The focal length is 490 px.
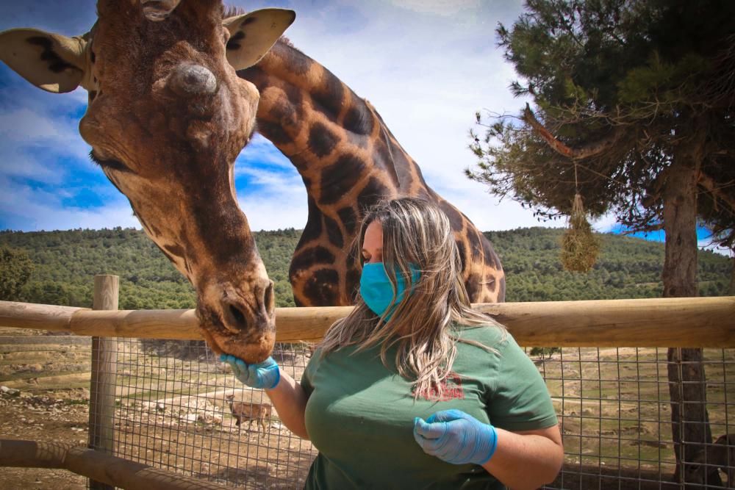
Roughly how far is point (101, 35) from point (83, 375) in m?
9.07

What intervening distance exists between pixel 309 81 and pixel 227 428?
5.72 meters

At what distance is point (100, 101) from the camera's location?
59.6 inches

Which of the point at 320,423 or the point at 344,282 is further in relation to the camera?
the point at 344,282

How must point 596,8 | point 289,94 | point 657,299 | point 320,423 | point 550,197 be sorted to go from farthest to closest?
point 550,197, point 596,8, point 289,94, point 657,299, point 320,423

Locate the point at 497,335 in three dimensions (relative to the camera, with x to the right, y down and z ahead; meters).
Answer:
(0.33, 0.23, 1.24)

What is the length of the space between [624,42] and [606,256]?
72.2 feet

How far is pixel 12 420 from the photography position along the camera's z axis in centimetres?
570

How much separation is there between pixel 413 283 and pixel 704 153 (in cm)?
528

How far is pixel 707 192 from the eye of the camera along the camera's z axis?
6246mm

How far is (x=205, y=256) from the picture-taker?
4.62 feet

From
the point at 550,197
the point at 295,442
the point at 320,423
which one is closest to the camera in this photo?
the point at 320,423

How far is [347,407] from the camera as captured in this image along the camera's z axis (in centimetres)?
118

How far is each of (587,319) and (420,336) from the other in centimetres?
60

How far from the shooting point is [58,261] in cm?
1709

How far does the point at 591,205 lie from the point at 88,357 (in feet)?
31.9

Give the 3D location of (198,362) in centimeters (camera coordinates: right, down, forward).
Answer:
(-97, 67, 280)

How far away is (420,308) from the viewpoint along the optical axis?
1265 millimetres

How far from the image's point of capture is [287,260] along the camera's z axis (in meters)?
21.8

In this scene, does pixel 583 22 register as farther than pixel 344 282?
Yes

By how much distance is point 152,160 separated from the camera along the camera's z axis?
144 cm

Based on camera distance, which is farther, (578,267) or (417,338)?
(578,267)

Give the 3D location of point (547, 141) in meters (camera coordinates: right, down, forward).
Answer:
(1.88, -1.08, 5.10)
